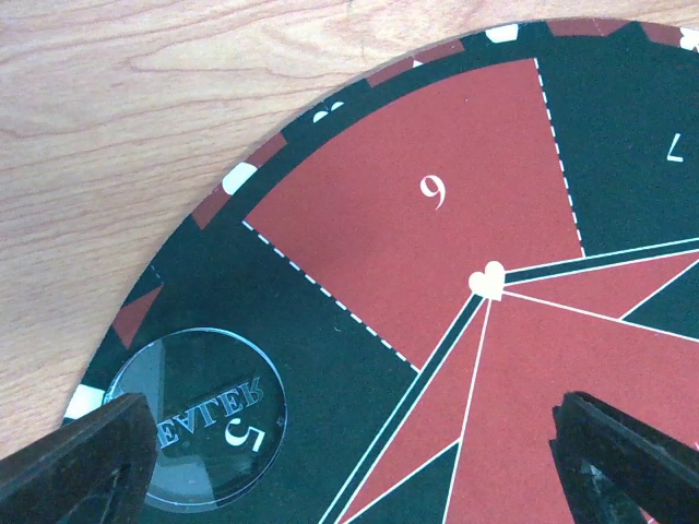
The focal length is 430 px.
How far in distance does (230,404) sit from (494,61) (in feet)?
0.564

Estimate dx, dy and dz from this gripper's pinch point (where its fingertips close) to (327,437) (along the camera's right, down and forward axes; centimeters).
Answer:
(-0.8, 2.9, 6.2)

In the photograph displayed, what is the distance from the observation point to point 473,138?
0.175m

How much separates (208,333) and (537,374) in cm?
13.0

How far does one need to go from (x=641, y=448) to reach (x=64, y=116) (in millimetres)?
189

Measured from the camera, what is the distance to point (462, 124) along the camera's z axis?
17.5 centimetres

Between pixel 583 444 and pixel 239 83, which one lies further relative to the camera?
pixel 239 83

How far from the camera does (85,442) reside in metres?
0.072

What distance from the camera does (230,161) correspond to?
0.160m

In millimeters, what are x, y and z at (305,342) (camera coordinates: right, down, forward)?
(-15, 29, 158)

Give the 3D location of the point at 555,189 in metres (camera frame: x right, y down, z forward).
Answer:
(0.089, -0.031, 0.180)

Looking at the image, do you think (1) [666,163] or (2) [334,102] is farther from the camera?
(1) [666,163]

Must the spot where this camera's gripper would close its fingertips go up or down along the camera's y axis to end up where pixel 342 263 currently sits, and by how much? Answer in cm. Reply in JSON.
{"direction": "up", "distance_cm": 3.5}

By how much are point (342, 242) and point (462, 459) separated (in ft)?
0.315

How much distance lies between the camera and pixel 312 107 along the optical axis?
6.52 inches

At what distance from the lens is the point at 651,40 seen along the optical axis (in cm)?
19.4

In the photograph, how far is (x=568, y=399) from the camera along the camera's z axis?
0.290 ft

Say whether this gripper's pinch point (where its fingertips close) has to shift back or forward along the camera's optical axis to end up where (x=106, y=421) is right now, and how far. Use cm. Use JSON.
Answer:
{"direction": "back", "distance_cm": 1.7}

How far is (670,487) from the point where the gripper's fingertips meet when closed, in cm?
5.7

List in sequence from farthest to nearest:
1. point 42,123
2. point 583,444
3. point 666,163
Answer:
point 666,163
point 42,123
point 583,444

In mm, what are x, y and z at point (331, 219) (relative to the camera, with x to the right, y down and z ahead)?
(-6, -16, 163)

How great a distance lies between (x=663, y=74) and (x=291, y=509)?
0.244 meters

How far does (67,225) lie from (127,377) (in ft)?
0.189

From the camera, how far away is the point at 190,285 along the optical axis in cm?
15.3

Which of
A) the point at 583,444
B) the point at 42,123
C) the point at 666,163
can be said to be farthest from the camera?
the point at 666,163

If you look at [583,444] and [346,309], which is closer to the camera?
[583,444]

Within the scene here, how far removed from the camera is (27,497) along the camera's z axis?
0.197ft
